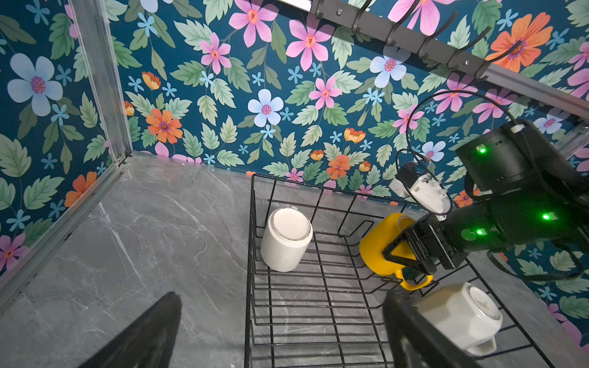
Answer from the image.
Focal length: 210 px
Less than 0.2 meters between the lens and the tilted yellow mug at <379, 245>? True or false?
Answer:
False.
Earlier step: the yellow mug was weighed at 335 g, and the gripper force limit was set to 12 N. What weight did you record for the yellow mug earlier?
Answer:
The yellow mug was recorded at 335 g.
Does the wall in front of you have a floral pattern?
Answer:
Yes, it does.
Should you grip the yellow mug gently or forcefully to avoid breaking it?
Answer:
Gently.
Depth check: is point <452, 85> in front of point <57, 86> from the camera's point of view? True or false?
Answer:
False.
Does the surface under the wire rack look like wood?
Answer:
No, it looks like grey stone.
